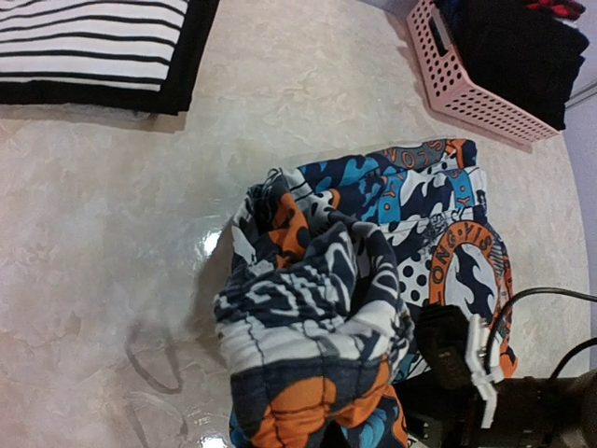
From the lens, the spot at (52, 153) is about 232 millimeters away.
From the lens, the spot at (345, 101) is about 352 millimeters away.
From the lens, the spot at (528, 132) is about 428 millimeters away.
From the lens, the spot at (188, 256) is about 260 millimeters away.
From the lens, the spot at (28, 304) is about 200 millimeters away.
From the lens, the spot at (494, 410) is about 155 millimeters away.
